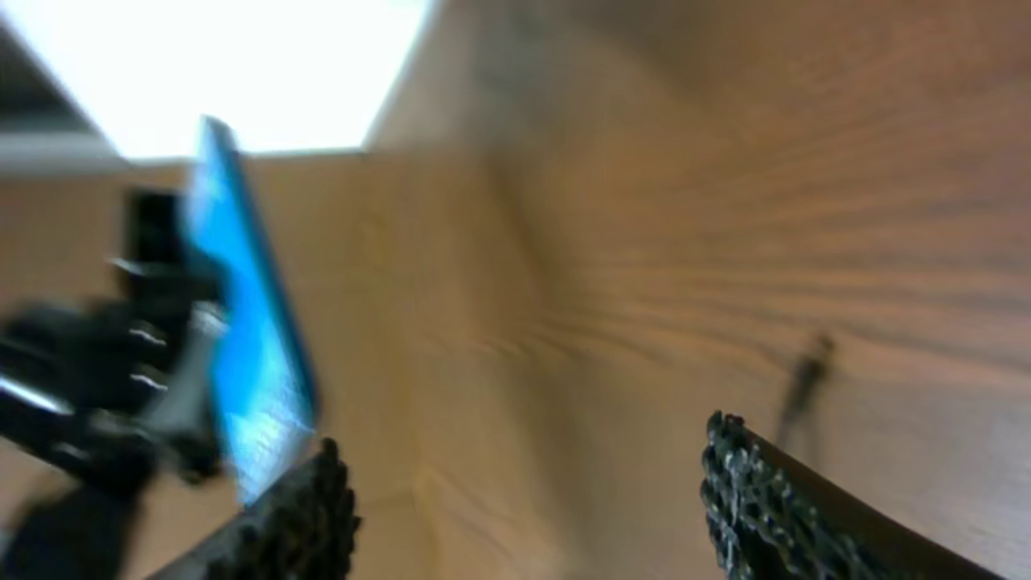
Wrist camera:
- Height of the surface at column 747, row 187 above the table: 0.000 m.
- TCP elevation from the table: 0.166 m.
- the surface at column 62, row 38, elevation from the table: 0.320 m.
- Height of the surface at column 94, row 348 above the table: 0.273 m.
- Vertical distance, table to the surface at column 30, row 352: 0.313 m.
